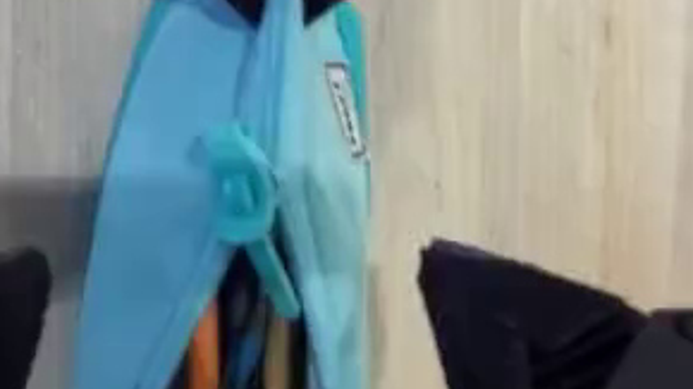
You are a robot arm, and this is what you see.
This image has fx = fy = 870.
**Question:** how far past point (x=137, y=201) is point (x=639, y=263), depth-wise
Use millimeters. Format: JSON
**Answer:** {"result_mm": 125}

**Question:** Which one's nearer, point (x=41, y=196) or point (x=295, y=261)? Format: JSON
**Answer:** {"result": "point (x=295, y=261)"}

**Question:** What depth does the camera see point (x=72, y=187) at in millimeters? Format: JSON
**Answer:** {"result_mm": 304}

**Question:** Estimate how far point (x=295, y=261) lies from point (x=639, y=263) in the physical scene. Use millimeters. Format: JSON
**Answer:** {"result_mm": 204}

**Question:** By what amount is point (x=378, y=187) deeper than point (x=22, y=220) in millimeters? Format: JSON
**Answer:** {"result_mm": 46}

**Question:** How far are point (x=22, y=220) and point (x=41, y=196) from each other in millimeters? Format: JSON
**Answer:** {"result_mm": 11}

